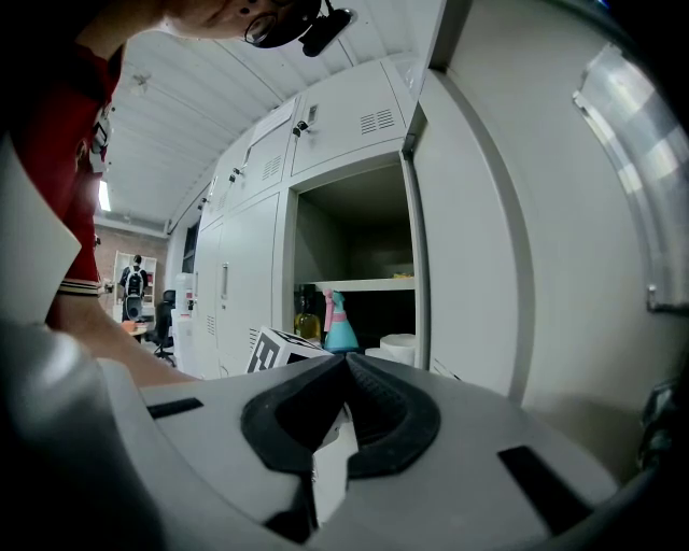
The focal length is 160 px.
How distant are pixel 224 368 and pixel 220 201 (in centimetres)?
60.1

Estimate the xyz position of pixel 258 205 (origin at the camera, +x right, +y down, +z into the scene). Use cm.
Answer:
(-22.9, -17.7, 37.6)

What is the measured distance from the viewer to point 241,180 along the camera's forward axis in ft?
1.474

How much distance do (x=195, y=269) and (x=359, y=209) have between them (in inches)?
28.71

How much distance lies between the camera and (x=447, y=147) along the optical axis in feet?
0.398

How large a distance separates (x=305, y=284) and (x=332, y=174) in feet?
0.748

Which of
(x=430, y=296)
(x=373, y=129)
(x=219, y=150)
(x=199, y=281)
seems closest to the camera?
(x=430, y=296)

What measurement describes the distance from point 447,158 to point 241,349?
0.537 metres

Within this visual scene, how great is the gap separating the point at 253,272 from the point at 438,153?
1.333 ft

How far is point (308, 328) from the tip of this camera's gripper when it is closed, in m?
0.215

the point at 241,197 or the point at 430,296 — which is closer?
the point at 430,296

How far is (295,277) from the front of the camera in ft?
1.202

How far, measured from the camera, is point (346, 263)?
0.658 m

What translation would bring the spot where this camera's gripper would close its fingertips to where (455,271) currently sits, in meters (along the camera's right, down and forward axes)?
(0.113, -0.054, 0.035)

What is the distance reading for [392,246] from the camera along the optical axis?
0.623 m

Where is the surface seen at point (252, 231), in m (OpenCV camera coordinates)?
(-0.239, -0.104, 0.372)

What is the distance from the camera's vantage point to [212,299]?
1.476ft

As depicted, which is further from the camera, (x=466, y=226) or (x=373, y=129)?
(x=373, y=129)

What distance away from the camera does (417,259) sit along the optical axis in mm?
205

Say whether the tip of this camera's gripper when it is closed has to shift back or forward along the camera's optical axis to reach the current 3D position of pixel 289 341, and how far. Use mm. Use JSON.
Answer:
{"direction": "forward", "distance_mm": 29}

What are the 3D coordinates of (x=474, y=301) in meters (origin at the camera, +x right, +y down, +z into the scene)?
(0.101, 0.023, 0.110)

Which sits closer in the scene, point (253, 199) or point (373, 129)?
point (373, 129)

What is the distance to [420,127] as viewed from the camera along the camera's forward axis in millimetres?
170

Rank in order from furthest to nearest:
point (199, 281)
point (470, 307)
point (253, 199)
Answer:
point (199, 281) > point (253, 199) > point (470, 307)

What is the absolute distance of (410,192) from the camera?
216mm

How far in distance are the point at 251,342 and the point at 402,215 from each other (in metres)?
0.583

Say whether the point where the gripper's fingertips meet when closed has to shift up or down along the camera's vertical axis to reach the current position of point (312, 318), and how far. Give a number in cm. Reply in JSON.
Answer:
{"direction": "down", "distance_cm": 3.5}
